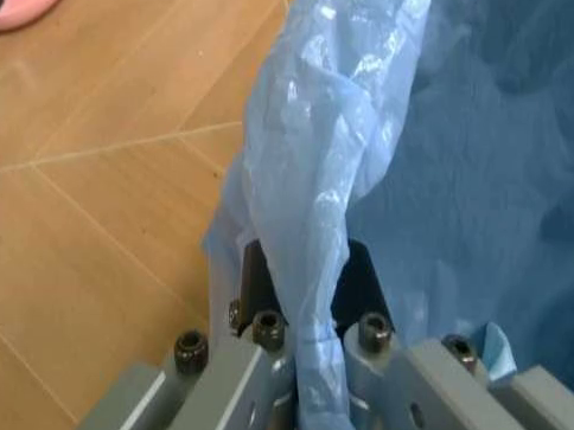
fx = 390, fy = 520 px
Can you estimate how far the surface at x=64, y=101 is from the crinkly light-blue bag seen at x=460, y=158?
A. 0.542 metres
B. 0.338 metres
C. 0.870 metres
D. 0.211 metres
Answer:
A. 0.542 metres
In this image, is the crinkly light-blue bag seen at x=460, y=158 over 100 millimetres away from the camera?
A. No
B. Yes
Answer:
B. Yes
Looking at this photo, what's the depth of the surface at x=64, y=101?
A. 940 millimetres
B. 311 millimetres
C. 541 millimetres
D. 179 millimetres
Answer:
C. 541 millimetres
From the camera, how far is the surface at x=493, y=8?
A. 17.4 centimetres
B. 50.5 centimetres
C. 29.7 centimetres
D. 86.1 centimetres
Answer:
A. 17.4 centimetres
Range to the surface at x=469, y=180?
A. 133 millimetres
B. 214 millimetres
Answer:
B. 214 millimetres
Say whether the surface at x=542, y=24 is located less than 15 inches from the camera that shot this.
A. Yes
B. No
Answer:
A. Yes
